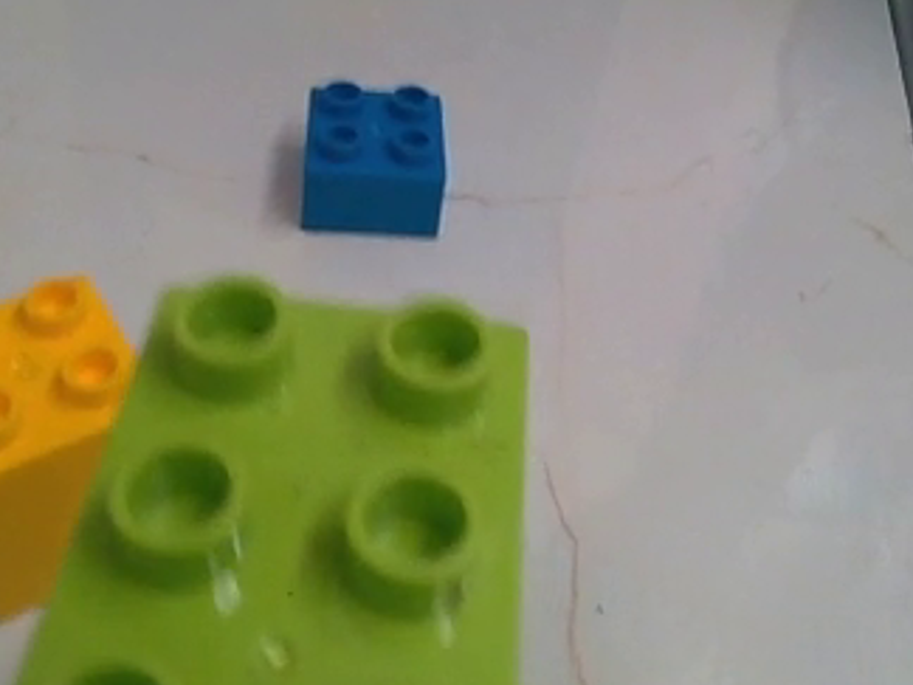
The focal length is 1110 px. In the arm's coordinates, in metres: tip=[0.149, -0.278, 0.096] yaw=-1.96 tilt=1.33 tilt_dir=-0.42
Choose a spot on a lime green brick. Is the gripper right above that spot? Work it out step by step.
Lime green brick: at (277, 632)
Where the gripper would land: (459, 619)
Gap right in the picture ≈ -0.014 m
Gap up in the picture ≈ -0.012 m
Picture right, in the arm's axes = (cos(yaw), sin(yaw)) = (cos(-1.96), sin(-1.96)) = (-0.379, -0.925)
Picture up, in the arm's axes = (-sin(yaw), cos(yaw)) = (0.925, -0.379)
Move = gap right × picture right + gap up × picture up = -0.014 × (-0.379, -0.925) + (-0.012) × (0.925, -0.379) = (-0.006, 0.017) m
Goal = tip + move = (0.149, -0.278) + (-0.006, 0.017) = (0.143, -0.261) m
Distance to move = √((-0.006)² + 0.017²) = 0.018 m
Lined up (within 0.02 m)? 0.018 < 0.02, so yes
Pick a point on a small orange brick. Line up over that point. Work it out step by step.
Small orange brick: at (18, 429)
Where the gripper would land: (459, 619)
Gap right in the picture ≈ -0.058 m
Gap up in the picture ≈ 0.053 m
Picture right, in the arm's axes = (cos(yaw), sin(yaw)) = (cos(-1.96), sin(-1.96)) = (-0.379, -0.925)
Picture up, in the arm's axes = (-sin(yaw), cos(yaw)) = (0.925, -0.379)
Move = gap right × picture right + gap up × picture up = -0.058 × (-0.379, -0.925) + 0.053 × (0.925, -0.379) = (0.071, 0.034) m
Goal = tip + move = (0.149, -0.278) + (0.071, 0.034) = (0.220, -0.244) m
Distance to move = √(0.071² + 0.034²) = 0.079 m
Lined up already (within 0.02 m)? 0.079 ≥ 0.02, so no
